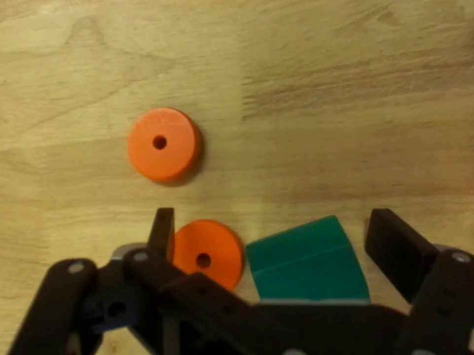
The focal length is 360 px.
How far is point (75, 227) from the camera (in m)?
0.19
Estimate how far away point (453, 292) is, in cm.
9.2
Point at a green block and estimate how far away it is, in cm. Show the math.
Position in the image: (309, 266)
Endpoints: (256, 290), (356, 257)
Apparent size = sqrt((356 - 256)^2 + (290 - 257)^2) = 105 px
Actual size: about 3.9 cm
Depth = focal length * actual size / apparent size = 360 * 3.9 / 105 = 13.4 cm
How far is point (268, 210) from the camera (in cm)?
17.3
